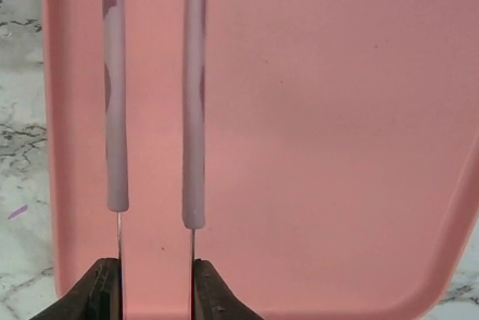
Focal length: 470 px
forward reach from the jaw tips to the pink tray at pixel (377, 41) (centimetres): 11.1
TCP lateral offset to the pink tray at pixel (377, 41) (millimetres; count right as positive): 97
